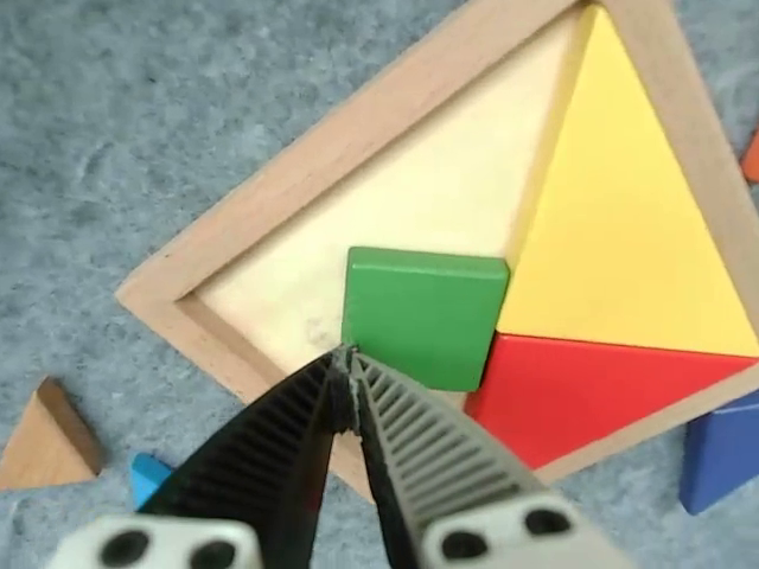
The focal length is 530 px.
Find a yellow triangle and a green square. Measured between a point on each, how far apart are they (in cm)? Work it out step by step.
Yellow triangle: at (617, 213), depth ≈ 11.0 cm
Green square: at (421, 314), depth ≈ 12.1 cm
Offset across the image ≈ 4.5 cm
Depth offset = 12.1 − 11.0 = 1.1 cm
Straight-line distance = √(offset across the image² + depth offset²) = √(4.5² + 1.1²) = 4.6 cm
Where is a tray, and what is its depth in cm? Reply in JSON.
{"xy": [297, 167], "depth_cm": 10.4}
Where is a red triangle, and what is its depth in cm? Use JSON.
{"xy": [592, 387], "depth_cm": 13.5}
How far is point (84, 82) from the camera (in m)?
0.10
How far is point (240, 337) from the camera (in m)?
0.13
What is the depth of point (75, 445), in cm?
14.4
